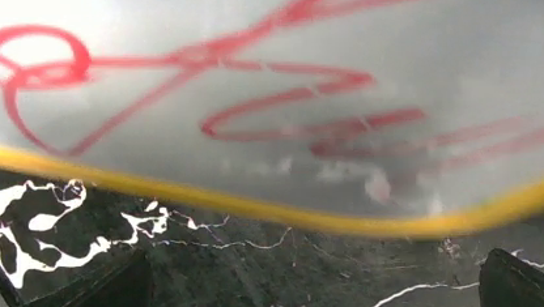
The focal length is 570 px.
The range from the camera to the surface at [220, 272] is 20cm.
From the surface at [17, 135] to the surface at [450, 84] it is 15cm.
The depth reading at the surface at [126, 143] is 19cm.
